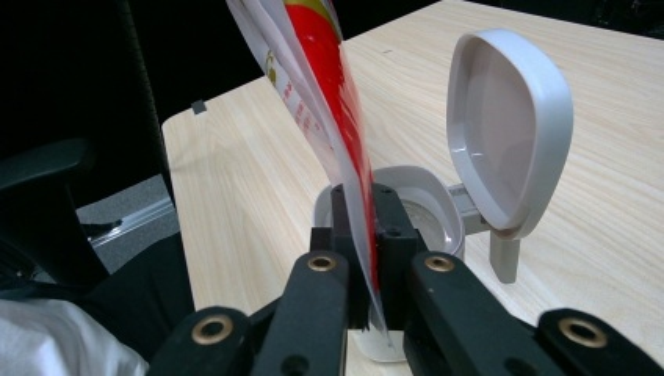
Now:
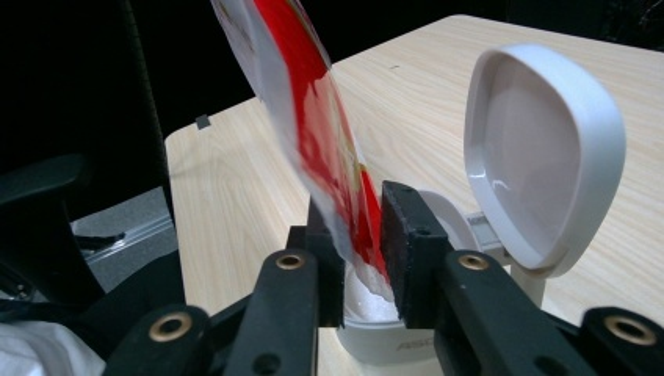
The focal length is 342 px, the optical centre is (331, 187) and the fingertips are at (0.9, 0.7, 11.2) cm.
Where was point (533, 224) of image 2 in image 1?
[505, 192]
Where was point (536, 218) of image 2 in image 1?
[507, 187]
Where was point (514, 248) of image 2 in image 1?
[489, 214]
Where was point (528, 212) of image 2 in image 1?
[502, 182]
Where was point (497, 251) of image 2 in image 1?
[474, 218]
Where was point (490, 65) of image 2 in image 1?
[468, 48]
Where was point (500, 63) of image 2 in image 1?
[476, 47]
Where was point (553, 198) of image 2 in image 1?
[520, 167]
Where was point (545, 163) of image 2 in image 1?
[514, 138]
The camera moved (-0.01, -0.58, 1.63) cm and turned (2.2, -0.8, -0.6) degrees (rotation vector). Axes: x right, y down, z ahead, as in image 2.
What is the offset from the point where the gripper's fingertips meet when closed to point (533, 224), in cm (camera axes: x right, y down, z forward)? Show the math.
In image 1: (505, 192)
Lens distortion: small
Corrected for the turn = (505, 192) rotated by (-2.2, 0.8, 0.6) degrees = (511, 207)
Parallax in x = 511 − 533 = -22 px
Pixels from centre = 511 − 331 = 180 px
Depth = (focal length × move right − pixels from centre × move ahead) ÷ parallax = (342 × (-0.01) − 180 × 1.63) ÷ (-22) = (-3.42 − 293.4) ÷ (-22) = -296.82 ÷ (-22) = 13.5 cm
Right of the camera = (x − centre x) × depth ÷ focal length = (533 − 331) × 13.5 ÷ 342 = 8.0 cm
Down from the camera = (y − centre y) × depth ÷ focal length = (224 − 187) × 13.5 ÷ 342 = 1.5 cm
Offset = (right, down, depth) − fingertips = (8.0, 1.5, 13.5) − (0.9, 0.7, 11.2) = (7.1, 0.8, 2.3) cm
Between the fingers? no
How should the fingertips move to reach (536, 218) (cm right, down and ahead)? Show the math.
In image 1: (507, 187)
Lens distortion: small
Corrected for the turn = (507, 187) rotated by (-2.2, 0.8, 0.6) degrees = (513, 202)
Parallax in x = 513 − 536 = -23 px
Pixels from centre = 513 − 331 = 182 px
Depth = (focal length × move right − pixels from centre × move ahead) ÷ parallax = (342 × (-0.01) − 182 × 1.63) ÷ (-23) = (-3.42 − 296.66) ÷ (-23) = -300.08 ÷ (-23) = 13.0 cm
Right of the camera = (x − centre x) × depth ÷ focal length = (536 − 331) × 13.0 ÷ 342 = 7.8 cm
Down from the camera = (y − centre y) × depth ÷ focal length = (218 − 187) × 13.0 ÷ 342 = 1.2 cm
Offset = (right, down, depth) − fingertips = (7.8, 1.2, 13.0) − (0.9, 0.7, 11.2) = (6.9, 0.5, 1.8) cm
Between the fingers? no
